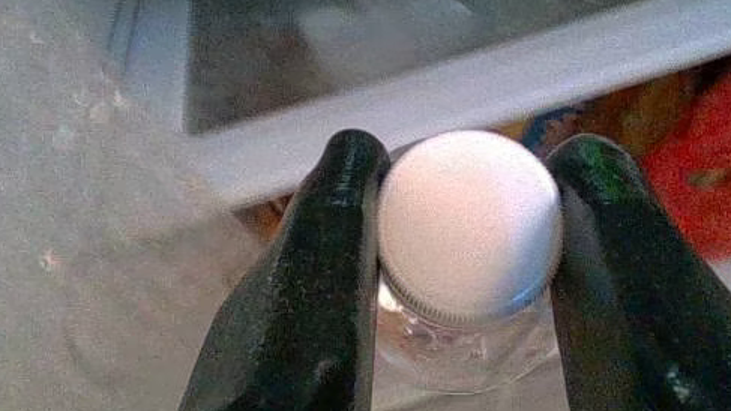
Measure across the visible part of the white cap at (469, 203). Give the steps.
True size ≈ 2.8 cm
Edges: (469, 131), (469, 324)
Size in the image = 324 − 131 = 193 px
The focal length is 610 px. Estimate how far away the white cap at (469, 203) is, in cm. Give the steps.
Depth = focal length × true size ÷ size in the image = 610 × 2.8 ÷ 193 = 8.8 cm
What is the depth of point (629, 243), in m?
0.070
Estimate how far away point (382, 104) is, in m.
0.226
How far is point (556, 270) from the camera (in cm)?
8.9
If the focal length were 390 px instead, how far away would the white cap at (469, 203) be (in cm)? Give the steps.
Depth = focal length × true size ÷ size in the image = 390 × 2.8 ÷ 193 = 5.7 cm
